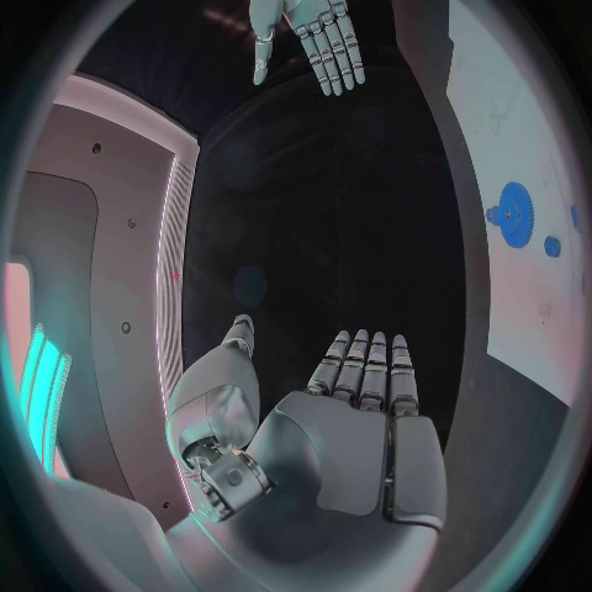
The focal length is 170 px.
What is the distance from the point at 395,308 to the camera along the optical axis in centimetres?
52.3

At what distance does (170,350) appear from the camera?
3.610 feet

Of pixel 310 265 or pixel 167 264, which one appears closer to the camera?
pixel 310 265

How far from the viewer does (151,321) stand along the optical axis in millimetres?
985

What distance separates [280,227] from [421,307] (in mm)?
620

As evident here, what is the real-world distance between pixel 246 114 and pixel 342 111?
695mm

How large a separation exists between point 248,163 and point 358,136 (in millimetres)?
609

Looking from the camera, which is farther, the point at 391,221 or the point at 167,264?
the point at 167,264

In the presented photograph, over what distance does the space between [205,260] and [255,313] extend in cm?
52.3

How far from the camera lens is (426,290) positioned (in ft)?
1.549

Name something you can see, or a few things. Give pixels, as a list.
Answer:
- gear [513, 210]

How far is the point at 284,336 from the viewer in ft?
2.379

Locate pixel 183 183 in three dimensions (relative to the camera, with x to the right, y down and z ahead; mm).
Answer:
(-946, -748, 1075)

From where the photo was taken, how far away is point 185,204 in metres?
1.114

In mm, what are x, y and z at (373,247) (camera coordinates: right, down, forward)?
(264, -142, 556)

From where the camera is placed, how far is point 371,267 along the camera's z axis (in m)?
0.560

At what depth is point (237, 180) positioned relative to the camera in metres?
0.872

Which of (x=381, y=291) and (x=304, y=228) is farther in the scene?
(x=304, y=228)
